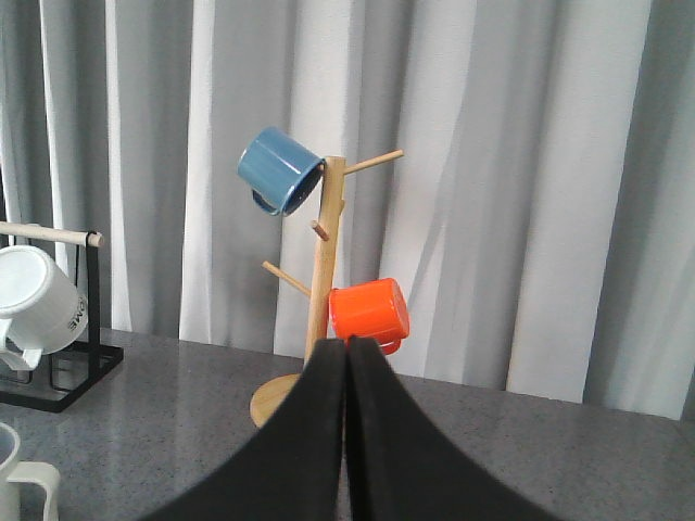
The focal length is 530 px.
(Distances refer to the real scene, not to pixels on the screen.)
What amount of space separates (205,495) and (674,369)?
29.20 inches

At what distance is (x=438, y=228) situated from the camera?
2.140 ft

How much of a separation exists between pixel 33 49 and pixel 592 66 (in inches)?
27.48

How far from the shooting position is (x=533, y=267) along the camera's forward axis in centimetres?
65.8

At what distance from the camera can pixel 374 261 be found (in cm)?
71.0

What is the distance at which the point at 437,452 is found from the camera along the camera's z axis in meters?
0.071

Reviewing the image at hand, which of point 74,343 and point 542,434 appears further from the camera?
point 74,343

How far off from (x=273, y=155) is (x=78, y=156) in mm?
363

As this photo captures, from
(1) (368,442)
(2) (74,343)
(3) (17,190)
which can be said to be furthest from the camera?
(3) (17,190)

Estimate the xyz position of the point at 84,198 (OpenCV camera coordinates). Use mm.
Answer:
(-367, -70, 761)

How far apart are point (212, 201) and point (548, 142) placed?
0.423 metres

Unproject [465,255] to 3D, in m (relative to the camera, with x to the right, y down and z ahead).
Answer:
(0.151, 0.010, 0.666)

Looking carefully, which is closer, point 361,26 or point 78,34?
point 361,26

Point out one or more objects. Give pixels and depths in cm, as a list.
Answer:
- wooden mug tree (323,294): 57.0 cm

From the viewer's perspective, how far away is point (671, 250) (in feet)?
2.051

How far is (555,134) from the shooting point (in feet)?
2.033

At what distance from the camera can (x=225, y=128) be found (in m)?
0.676

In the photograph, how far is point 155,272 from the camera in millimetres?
767
